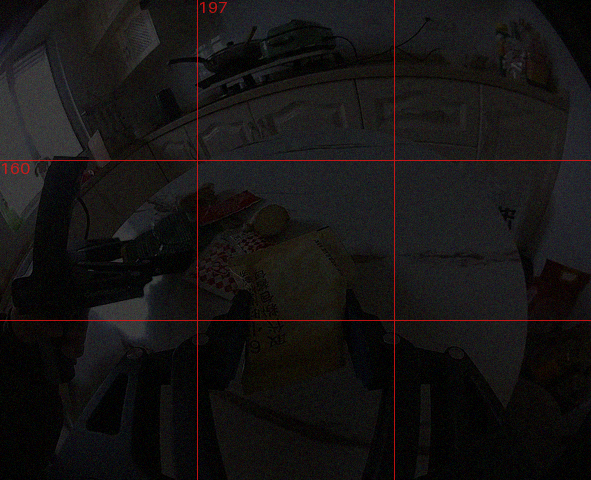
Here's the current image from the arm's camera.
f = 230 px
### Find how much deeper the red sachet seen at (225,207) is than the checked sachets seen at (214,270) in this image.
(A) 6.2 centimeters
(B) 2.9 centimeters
A

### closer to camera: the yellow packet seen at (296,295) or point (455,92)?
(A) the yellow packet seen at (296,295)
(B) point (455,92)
A

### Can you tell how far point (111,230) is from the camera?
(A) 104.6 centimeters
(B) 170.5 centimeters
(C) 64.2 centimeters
A

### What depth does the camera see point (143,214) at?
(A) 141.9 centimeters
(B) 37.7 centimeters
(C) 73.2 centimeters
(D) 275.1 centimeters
B

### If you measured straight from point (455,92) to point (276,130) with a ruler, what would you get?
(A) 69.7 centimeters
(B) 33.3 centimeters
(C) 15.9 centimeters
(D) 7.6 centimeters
A

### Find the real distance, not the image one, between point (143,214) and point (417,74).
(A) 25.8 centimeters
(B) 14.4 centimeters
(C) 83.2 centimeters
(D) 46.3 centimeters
C

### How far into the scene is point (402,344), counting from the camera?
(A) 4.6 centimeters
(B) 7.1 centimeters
B

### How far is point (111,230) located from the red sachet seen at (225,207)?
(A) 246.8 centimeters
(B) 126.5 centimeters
B

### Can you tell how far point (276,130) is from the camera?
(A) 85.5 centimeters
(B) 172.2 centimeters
A

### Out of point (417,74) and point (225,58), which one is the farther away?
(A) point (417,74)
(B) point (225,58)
B

